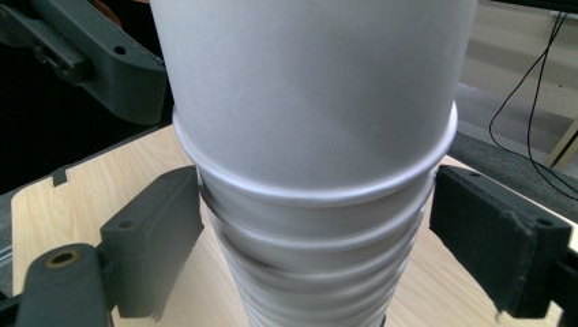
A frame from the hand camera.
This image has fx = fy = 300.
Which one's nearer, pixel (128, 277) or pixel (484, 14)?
pixel (128, 277)

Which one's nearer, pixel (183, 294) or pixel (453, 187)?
pixel (453, 187)

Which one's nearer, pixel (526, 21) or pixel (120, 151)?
pixel (120, 151)

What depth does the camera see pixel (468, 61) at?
The camera is 1.265 metres from pixel (468, 61).

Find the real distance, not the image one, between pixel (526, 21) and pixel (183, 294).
approx 1.380 metres

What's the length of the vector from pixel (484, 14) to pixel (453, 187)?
It comes to 1.389 metres.

